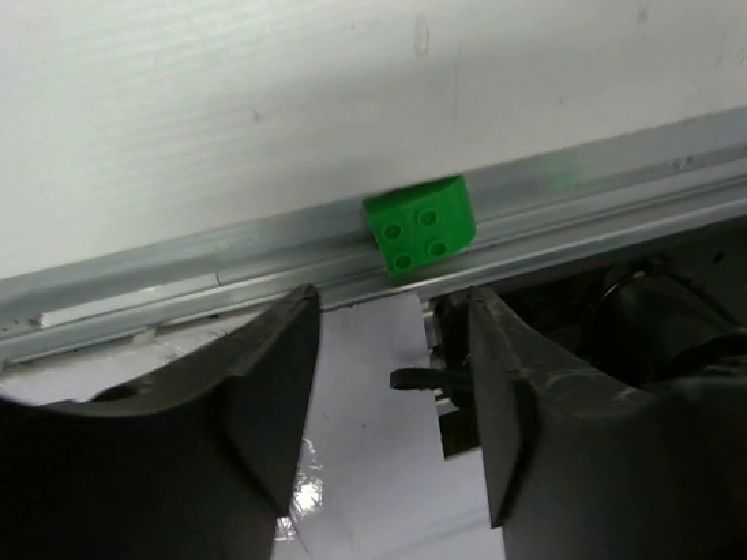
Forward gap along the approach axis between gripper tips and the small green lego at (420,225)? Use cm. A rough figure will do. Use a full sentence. Along the gripper's pointing direction, the small green lego at (420,225) lies ahead of the fingertips by 7 cm.
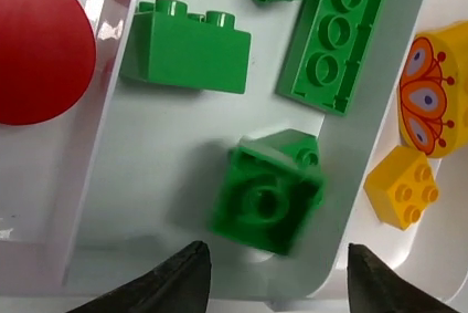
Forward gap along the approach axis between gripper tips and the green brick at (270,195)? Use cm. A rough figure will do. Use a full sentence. Along the gripper's pointing direction, the green brick at (270,195) lies ahead of the fingertips by 3 cm.
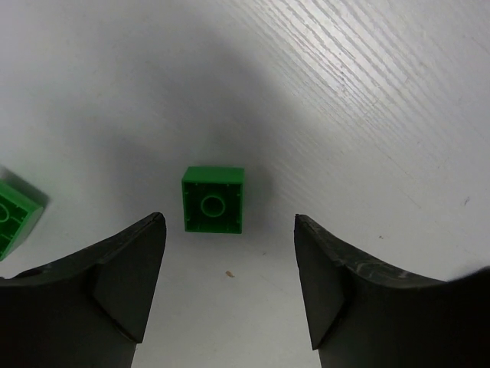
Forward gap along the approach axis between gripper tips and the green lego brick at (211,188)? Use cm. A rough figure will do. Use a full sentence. Along the gripper's pointing direction, the green lego brick at (211,188) lies ahead of the fingertips by 2 cm.
